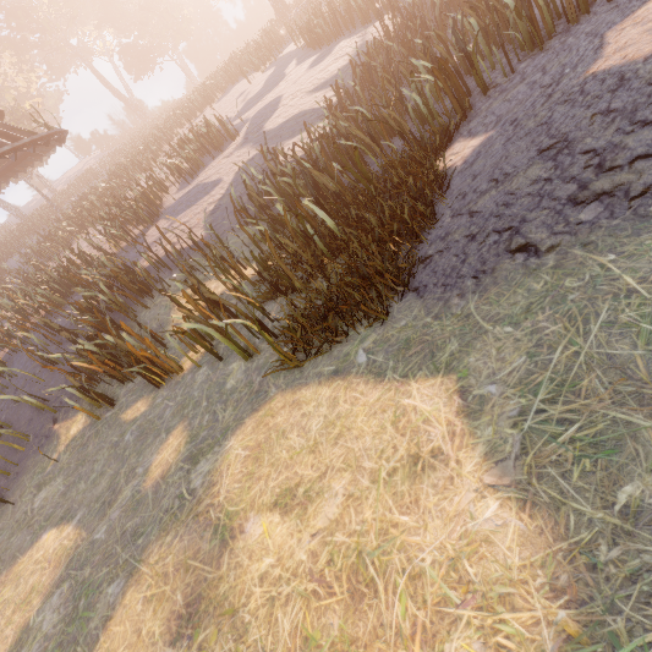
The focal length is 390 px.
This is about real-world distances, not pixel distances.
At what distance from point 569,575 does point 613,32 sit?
662cm

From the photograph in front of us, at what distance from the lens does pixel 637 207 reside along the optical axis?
110 inches

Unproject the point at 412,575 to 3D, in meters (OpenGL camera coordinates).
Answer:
(0.48, -1.37, -2.12)

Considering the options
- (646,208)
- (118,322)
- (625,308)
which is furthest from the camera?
(118,322)

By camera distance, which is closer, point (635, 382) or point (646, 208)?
point (635, 382)

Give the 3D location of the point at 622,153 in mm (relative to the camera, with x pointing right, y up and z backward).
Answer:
(2587, 1505, -3321)

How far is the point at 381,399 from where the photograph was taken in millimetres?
3254

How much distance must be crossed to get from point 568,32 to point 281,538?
27.0ft

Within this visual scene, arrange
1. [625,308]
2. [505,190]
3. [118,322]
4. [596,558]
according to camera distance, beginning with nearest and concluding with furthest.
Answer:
[596,558], [625,308], [505,190], [118,322]

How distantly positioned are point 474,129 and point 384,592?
6257 millimetres

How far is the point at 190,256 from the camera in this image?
33.5 ft

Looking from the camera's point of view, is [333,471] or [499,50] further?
[499,50]

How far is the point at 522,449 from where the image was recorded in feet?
7.15

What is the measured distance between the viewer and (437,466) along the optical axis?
2476 mm

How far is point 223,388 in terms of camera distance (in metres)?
5.59

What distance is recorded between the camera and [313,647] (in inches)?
87.6

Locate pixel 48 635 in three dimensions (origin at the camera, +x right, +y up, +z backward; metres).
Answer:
(-2.90, -3.24, -4.20)

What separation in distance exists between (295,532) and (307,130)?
9729 millimetres

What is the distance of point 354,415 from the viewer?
334 cm

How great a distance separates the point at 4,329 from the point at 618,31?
17.6m

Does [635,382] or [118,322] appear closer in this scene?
[635,382]

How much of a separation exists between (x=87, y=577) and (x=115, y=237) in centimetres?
1561

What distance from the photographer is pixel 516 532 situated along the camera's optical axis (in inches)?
75.7
